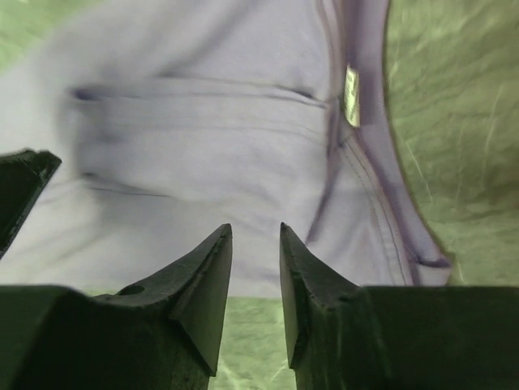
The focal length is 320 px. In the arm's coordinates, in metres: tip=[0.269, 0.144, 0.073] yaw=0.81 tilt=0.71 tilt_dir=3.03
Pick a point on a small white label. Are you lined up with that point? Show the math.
Small white label: at (352, 109)
Spot straight below the gripper: (303, 194)
Gap right in the picture ≈ 0.027 m
Gap up in the picture ≈ 0.053 m
Picture right, in the arm's axes = (cos(yaw), sin(yaw)) = (cos(0.81), sin(0.81)) = (0.689, 0.724)
Picture up, in the arm's axes = (-sin(yaw), cos(yaw)) = (-0.724, 0.689)
Move = gap right × picture right + gap up × picture up = 0.027 × (0.689, 0.724) + 0.053 × (-0.724, 0.689) = (-0.020, 0.056) m
Goal = tip + move = (0.269, 0.144) + (-0.020, 0.056) = (0.249, 0.200) m
Length of the move = √((-0.020)² + 0.056²) = 0.059 m
Lined up (within 0.02 m)? 0.059 ≥ 0.02, so no
